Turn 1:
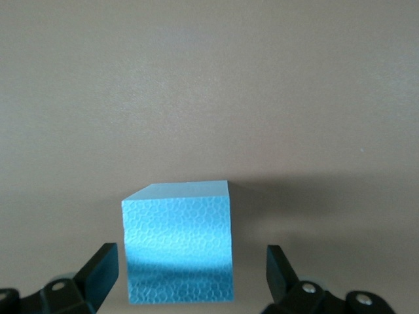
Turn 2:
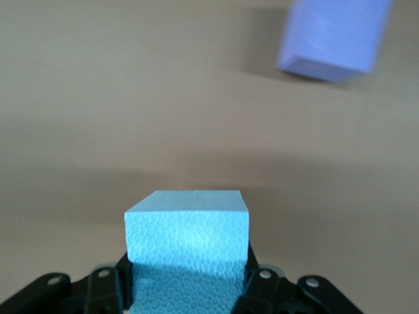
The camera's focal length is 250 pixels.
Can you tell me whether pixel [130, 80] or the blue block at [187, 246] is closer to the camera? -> The blue block at [187, 246].
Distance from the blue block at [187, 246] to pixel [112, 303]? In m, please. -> Approximately 0.040 m.
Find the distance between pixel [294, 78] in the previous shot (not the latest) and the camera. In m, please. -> Approximately 0.186 m.
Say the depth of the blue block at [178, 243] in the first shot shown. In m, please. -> Approximately 0.132 m.
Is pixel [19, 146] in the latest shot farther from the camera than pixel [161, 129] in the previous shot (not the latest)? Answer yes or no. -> Yes.
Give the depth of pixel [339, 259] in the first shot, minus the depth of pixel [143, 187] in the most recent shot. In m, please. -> -0.078 m.
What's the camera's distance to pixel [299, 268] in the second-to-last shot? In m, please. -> Approximately 0.194 m.
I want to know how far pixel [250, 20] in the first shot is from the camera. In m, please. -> Approximately 0.185 m.
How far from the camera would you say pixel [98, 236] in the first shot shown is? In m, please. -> Approximately 0.200 m.
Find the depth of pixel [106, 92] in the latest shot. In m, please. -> Approximately 0.253 m.
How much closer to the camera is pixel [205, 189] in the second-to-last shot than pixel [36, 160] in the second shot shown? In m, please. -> 0.110 m.
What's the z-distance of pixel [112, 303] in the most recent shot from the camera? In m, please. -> Approximately 0.089 m.
